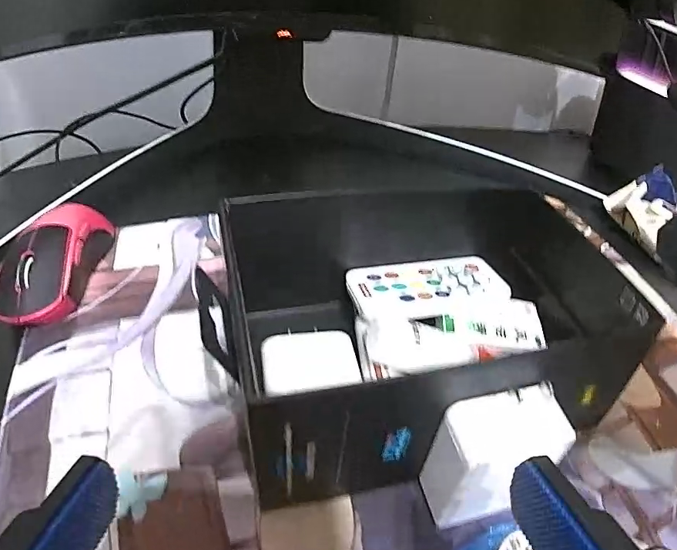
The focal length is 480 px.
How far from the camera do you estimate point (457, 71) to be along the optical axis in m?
0.534

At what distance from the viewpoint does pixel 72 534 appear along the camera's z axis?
0.243 ft

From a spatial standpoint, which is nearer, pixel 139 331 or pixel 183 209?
pixel 139 331

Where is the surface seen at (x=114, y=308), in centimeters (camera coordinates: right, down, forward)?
(-13.2, 1.8, 25.6)

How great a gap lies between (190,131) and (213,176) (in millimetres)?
72

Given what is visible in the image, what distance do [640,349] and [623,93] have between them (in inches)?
16.53

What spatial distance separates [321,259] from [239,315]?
0.325ft

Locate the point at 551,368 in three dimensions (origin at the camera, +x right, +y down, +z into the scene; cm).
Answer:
(7.8, 3.2, 15.7)

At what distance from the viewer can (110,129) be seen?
0.445 metres

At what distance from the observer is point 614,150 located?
18.97 inches

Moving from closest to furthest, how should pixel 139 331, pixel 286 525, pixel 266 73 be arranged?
pixel 286 525
pixel 139 331
pixel 266 73

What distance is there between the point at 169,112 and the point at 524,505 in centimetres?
47.9

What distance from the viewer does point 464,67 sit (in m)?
0.533

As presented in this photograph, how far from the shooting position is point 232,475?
180 mm

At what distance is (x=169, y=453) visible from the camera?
0.185 meters

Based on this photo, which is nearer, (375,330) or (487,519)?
(487,519)

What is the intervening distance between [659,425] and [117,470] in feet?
0.917

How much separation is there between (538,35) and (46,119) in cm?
49.9

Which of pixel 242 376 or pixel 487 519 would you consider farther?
pixel 487 519

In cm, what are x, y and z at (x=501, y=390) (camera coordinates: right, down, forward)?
(5.7, 3.9, 15.5)

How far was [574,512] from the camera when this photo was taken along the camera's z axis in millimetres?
76

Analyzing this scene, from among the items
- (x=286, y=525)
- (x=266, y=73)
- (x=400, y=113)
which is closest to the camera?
(x=286, y=525)

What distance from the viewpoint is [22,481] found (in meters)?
0.161
